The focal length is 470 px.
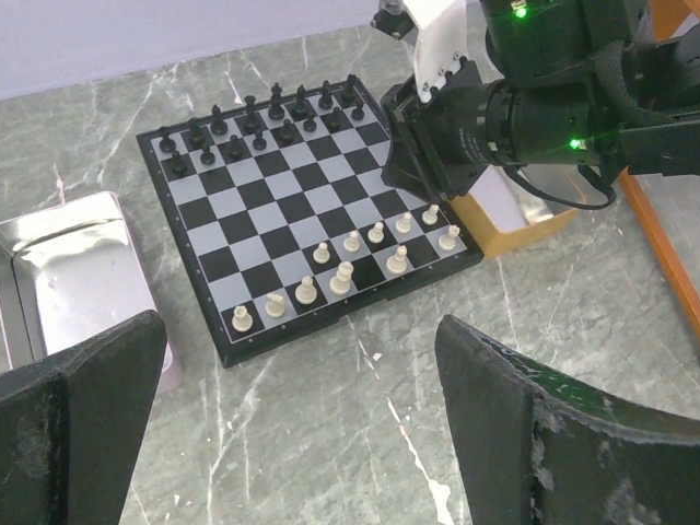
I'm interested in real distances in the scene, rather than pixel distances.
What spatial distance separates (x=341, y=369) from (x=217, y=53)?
0.45m

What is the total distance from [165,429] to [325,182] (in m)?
0.29

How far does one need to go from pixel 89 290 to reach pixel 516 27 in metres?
0.41

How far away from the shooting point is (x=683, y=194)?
59.4cm

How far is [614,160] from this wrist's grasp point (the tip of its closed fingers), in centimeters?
23.0

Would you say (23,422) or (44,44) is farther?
(44,44)

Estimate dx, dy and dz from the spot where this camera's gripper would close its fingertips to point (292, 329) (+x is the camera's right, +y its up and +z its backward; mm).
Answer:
(-36, -43, -278)

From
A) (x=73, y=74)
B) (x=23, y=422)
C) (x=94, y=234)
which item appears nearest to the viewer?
(x=23, y=422)

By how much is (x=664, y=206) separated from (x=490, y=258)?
0.24 metres

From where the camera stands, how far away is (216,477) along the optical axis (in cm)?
37.2

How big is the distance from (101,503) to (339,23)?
695 mm

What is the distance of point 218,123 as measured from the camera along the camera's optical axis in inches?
20.67

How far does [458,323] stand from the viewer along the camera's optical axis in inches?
5.29

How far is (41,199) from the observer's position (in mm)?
471

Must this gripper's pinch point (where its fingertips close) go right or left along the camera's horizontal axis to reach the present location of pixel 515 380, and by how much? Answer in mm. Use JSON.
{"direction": "right", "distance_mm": 48}

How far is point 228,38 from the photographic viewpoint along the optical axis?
611mm

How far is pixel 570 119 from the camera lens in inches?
11.09

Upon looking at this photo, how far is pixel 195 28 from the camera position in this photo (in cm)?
58.1

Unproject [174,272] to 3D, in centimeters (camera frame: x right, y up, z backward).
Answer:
(-17.3, -1.0, -45.3)

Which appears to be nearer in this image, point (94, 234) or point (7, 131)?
point (94, 234)

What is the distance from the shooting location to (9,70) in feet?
1.68

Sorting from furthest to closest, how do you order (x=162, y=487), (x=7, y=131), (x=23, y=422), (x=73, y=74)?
1. (x=73, y=74)
2. (x=7, y=131)
3. (x=162, y=487)
4. (x=23, y=422)

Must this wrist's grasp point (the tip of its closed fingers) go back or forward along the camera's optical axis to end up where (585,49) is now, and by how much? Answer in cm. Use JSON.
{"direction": "forward", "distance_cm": 10.7}

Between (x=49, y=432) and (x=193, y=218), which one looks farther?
(x=193, y=218)

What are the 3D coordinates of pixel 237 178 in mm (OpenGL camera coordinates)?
(-121, 89, -499)

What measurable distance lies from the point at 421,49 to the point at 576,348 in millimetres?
327

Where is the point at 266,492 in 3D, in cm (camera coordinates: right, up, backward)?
(-6.8, -18.5, -37.3)
